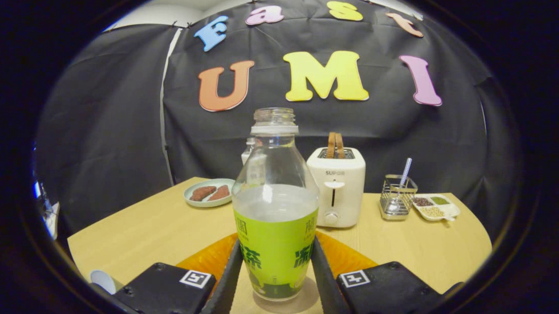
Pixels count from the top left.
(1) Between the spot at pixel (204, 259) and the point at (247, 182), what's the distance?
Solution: 2.7in
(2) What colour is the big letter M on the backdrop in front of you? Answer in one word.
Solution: Yellow
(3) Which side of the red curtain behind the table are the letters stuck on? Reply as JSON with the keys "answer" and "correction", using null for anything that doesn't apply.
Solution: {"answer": "the side facing the camera", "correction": "the curtain is black, not red"}
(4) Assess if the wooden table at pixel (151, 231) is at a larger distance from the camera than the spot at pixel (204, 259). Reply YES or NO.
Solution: YES
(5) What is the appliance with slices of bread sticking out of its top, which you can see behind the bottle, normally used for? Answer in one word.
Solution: Toasting
